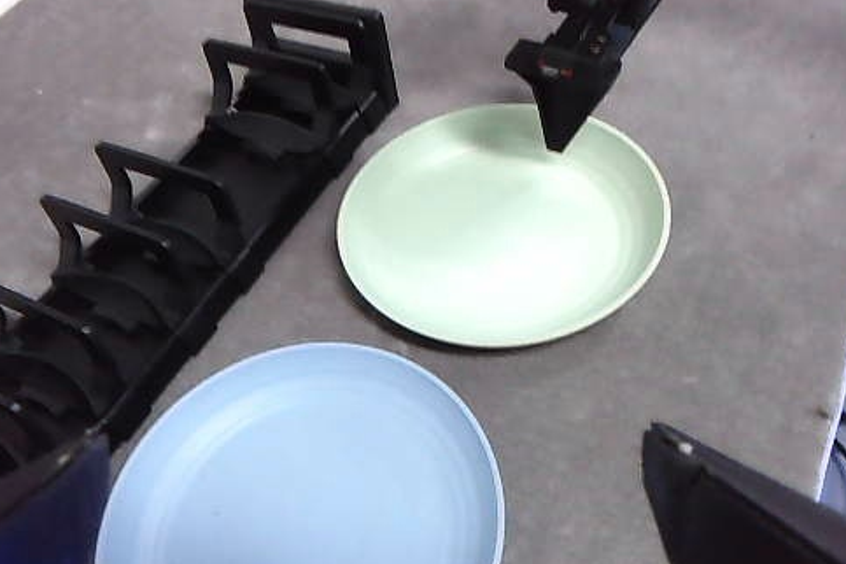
The green plate — how wide is it in reality in centimetres? Leave out the unit.
20.0
What is the distance between the camera and the green plate in centimetres? Leave out the unit.
50.1
